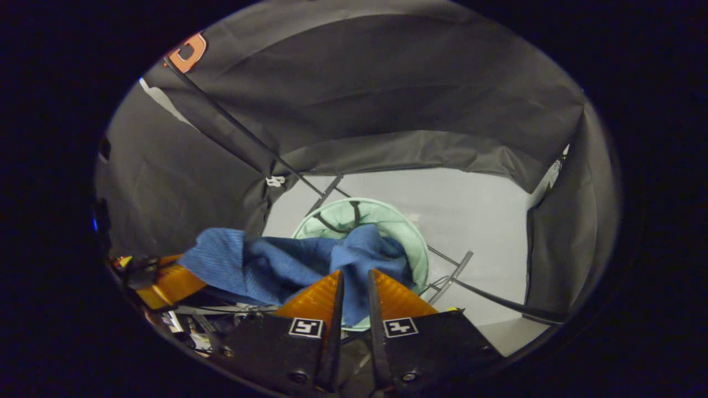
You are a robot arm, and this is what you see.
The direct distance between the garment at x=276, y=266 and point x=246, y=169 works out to 94.4cm.
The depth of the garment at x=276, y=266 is 14.4cm.
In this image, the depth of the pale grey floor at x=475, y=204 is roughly 79.9cm.
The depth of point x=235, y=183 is 83.4cm.
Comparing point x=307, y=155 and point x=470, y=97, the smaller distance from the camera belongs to point x=470, y=97.
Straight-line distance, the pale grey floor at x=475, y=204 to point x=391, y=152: 58.2cm.
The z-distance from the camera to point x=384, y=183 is 107.0cm.
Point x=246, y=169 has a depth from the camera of 85.9cm.
